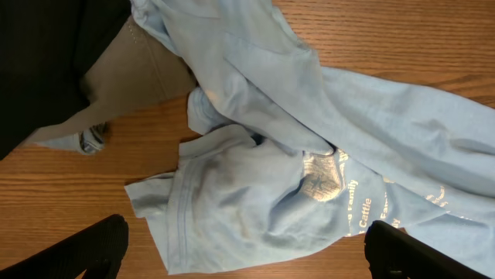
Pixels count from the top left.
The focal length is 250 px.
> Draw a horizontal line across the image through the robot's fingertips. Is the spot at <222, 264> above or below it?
Below.
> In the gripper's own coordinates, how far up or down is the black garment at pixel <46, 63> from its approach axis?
45 mm up.
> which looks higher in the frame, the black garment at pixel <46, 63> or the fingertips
The black garment at pixel <46, 63>.
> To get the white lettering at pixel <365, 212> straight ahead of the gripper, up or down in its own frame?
Down.
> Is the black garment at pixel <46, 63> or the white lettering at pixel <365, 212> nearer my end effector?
The black garment.
